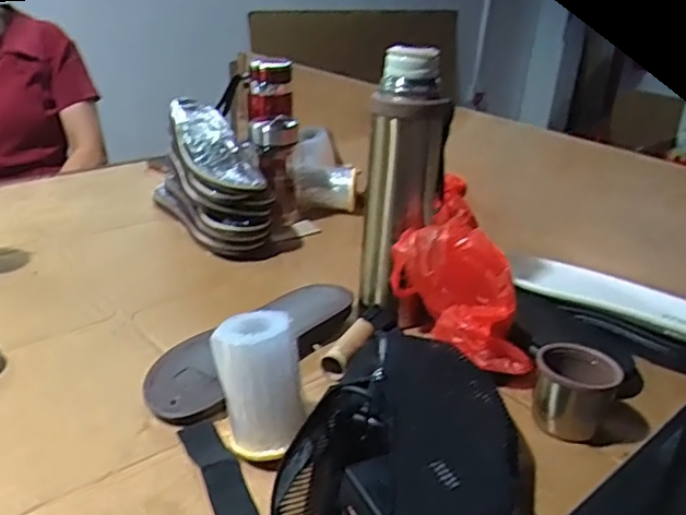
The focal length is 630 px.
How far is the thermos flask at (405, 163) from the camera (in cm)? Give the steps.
Endpoints: (410, 46), (393, 308)
True size ≈ 28.9 cm
Size in pixels = sqrt((410 - 393)^2 + (308 - 46)^2) = 263 px
Depth = focal length * true size / size in pixels = 630 * 28.9 / 263 = 69.2 cm
